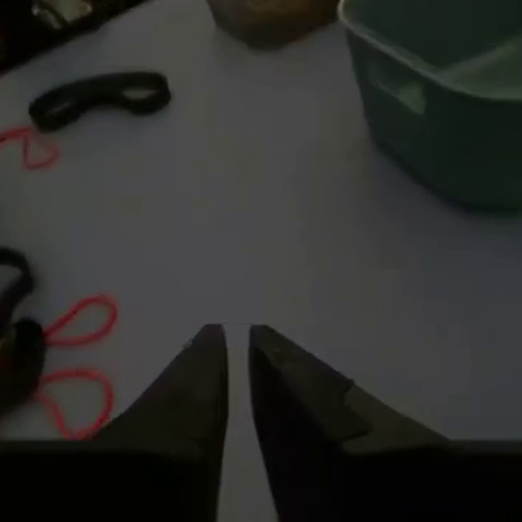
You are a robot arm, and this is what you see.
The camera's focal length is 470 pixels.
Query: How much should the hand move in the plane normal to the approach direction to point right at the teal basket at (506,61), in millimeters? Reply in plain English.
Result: Aligning the claw with the teal basket at (506,61) in the gripper's frame takes 191 mm to the right and 72 mm up.
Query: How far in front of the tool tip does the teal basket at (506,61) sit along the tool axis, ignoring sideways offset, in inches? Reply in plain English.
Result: Along where the gripper points, the separation between its tips and the teal basket at (506,61) is 9.4 in.
